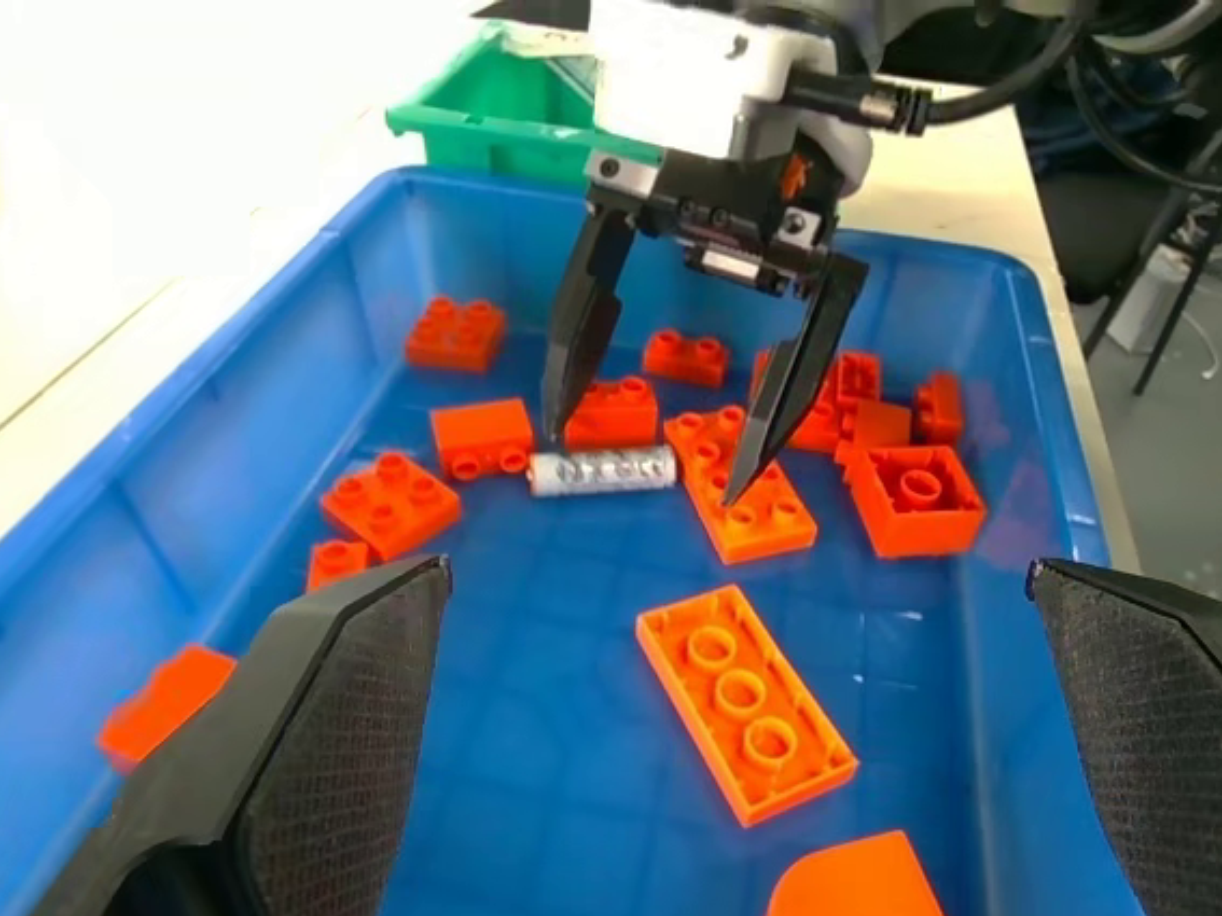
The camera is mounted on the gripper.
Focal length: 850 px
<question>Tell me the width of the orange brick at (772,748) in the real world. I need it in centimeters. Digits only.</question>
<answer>3.0</answer>
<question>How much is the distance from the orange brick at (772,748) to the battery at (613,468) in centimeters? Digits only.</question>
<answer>10.1</answer>
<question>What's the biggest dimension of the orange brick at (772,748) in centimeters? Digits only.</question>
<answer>5.8</answer>
